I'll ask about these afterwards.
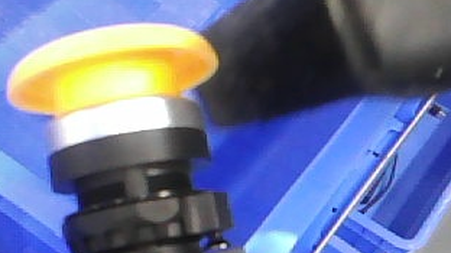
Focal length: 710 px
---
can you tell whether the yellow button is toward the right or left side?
left
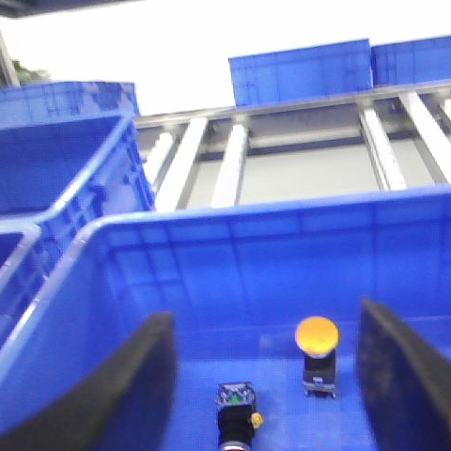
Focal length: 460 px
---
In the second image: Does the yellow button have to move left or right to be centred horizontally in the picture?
left
